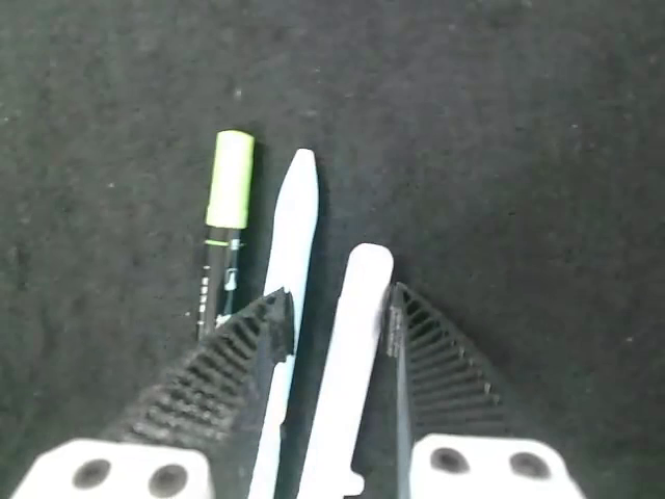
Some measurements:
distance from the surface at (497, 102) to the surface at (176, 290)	10 cm
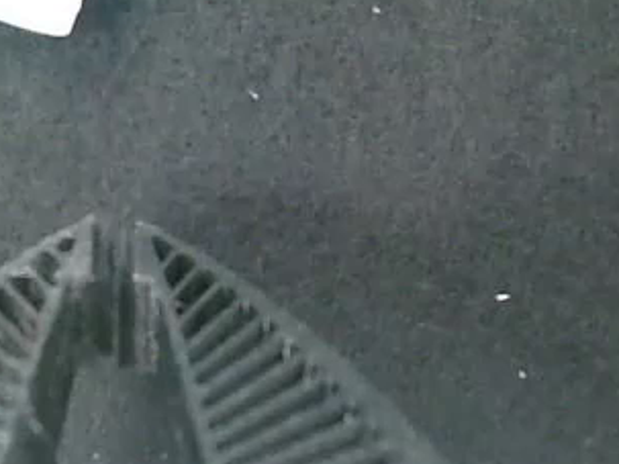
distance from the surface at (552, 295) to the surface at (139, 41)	7 cm
